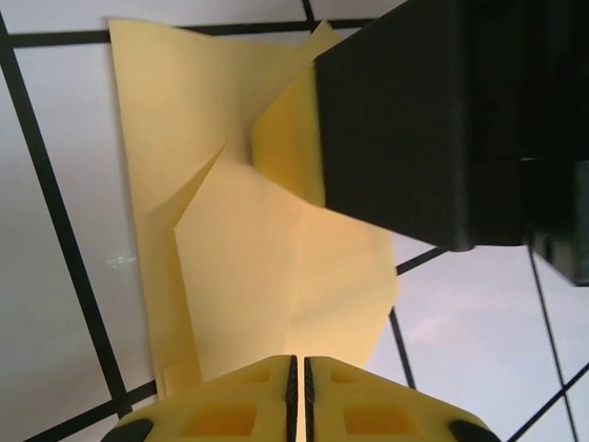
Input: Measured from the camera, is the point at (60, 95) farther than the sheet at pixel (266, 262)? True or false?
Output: False
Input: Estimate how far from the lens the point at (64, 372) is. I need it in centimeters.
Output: 10.7
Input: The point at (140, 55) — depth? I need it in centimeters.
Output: 12.3
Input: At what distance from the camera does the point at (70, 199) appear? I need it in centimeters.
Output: 11.1
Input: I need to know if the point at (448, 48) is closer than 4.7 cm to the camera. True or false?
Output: False
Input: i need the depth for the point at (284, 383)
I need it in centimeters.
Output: 7.6
